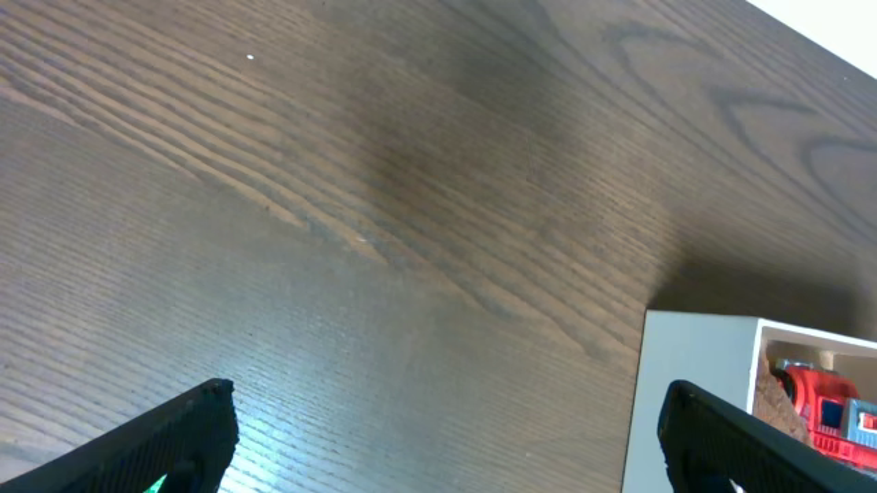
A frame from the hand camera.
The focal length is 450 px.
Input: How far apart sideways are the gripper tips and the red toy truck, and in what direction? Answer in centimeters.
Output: 27.0 centimeters right
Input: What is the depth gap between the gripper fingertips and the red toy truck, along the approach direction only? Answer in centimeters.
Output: 14.9 centimeters
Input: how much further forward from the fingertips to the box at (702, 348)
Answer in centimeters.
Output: 15.6 centimeters
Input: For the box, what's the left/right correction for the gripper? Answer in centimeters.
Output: 16.7 centimeters right
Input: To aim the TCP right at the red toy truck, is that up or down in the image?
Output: down
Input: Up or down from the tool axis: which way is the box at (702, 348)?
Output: down
